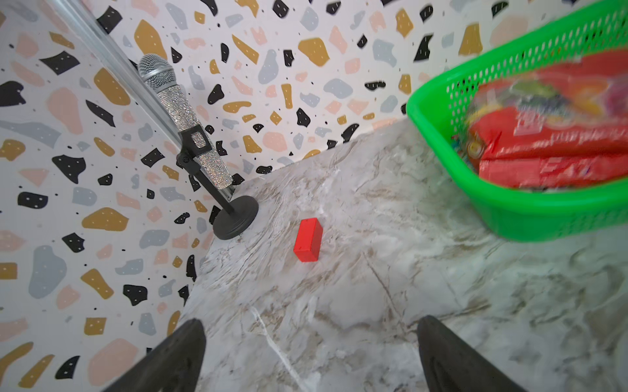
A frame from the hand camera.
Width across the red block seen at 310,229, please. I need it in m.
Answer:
approx. 0.036 metres
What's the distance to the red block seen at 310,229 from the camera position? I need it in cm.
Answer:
approx. 33.2 centimetres
